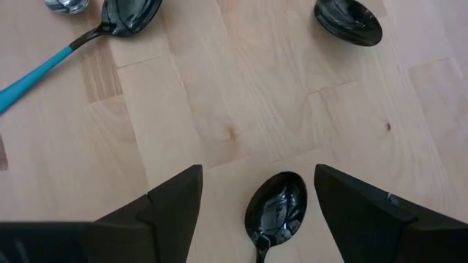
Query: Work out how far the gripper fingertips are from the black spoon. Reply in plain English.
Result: Straight-line range from the fingertips to the black spoon: 0.063 meters.
